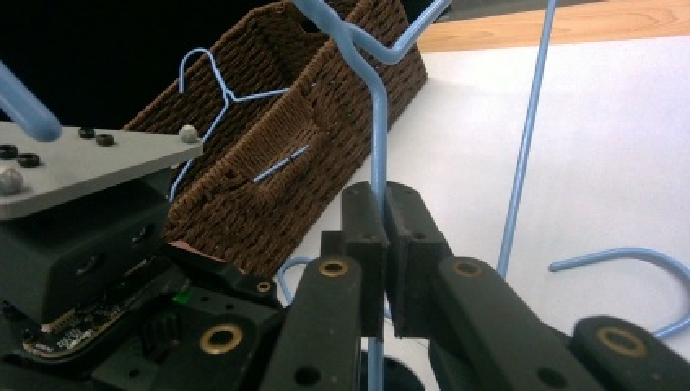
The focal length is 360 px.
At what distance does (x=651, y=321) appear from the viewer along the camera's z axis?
6.81 inches

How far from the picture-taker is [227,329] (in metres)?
0.056

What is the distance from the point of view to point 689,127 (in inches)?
8.76

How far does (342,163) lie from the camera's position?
13.37 inches

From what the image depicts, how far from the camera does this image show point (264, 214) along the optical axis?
0.977ft

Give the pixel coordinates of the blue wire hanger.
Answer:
[378,123]

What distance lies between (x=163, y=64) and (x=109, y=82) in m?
0.081

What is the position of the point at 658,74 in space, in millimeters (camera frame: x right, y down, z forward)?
(229, -88, 257)

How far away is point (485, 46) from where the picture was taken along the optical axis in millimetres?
407

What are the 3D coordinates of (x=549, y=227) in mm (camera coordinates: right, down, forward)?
(132, 21, 227)

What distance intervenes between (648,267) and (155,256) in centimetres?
23.9

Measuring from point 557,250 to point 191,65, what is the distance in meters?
0.466

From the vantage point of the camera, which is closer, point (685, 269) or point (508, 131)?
point (685, 269)

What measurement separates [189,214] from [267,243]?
0.262 ft

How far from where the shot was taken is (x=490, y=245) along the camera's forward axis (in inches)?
9.41

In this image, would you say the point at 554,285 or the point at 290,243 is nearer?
the point at 554,285

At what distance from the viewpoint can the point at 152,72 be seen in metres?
0.544
